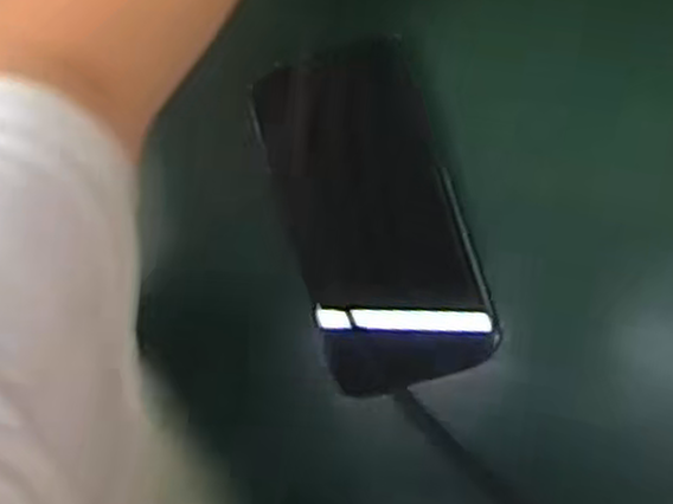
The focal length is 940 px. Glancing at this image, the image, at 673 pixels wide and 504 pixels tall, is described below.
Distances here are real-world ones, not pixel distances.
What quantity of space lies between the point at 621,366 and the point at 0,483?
0.274m

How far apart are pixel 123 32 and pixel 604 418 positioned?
26.2cm

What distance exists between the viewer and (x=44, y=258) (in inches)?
11.62

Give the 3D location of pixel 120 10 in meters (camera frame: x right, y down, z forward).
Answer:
(-0.079, -0.088, 0.347)

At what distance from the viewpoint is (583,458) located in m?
0.420

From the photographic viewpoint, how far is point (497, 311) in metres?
0.428

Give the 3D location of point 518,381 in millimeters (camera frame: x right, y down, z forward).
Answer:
(83, 59, 426)

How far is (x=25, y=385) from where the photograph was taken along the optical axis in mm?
271

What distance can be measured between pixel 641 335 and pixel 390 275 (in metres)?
0.117

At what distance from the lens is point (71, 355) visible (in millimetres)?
294

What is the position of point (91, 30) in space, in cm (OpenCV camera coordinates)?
(-8.8, -8.0, 34.5)

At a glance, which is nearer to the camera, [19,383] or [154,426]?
[19,383]

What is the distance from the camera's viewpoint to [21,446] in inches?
10.32

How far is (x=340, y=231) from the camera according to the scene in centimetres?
42.9

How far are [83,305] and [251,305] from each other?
0.477ft

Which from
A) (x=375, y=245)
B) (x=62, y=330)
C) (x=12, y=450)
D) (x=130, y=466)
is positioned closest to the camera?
(x=12, y=450)

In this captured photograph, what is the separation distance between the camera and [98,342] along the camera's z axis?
313 millimetres

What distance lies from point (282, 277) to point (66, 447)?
17.7 cm

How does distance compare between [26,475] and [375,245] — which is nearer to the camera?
[26,475]

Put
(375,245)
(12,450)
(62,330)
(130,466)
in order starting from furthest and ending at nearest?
(375,245), (130,466), (62,330), (12,450)

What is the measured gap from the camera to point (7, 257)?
0.290 meters

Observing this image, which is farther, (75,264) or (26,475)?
(75,264)

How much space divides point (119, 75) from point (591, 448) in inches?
10.15
